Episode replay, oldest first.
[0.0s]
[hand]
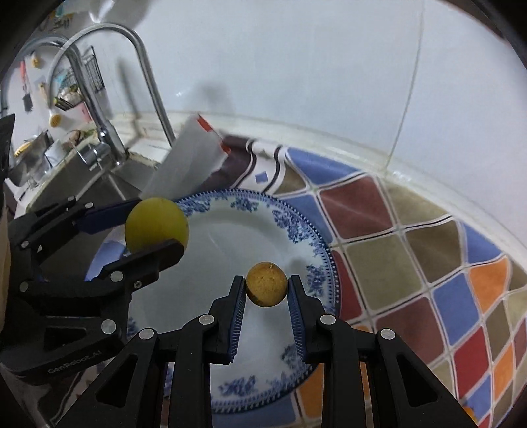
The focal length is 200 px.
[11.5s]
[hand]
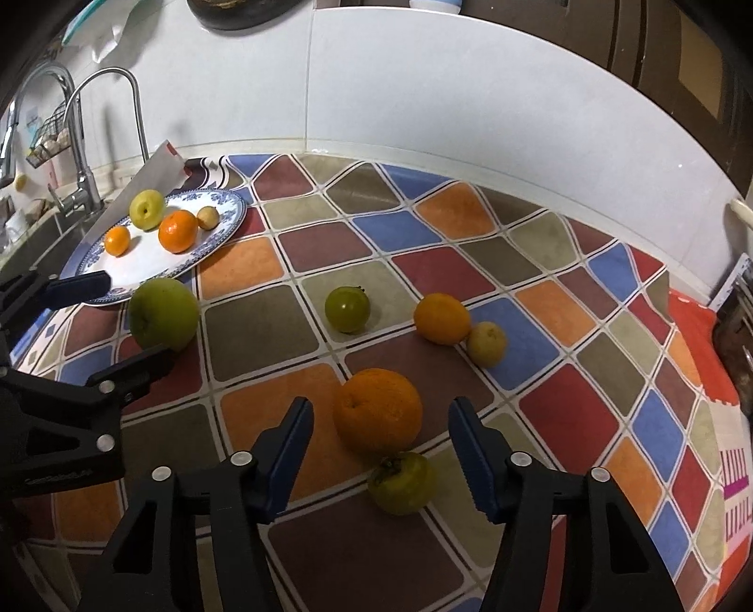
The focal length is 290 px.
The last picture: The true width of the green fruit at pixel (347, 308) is 0.03 meters.
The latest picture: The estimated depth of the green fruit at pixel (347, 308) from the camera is 0.17 meters.
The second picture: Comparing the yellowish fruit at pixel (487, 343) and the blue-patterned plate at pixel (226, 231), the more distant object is the blue-patterned plate.
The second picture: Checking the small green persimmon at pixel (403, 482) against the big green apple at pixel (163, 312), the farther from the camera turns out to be the big green apple.
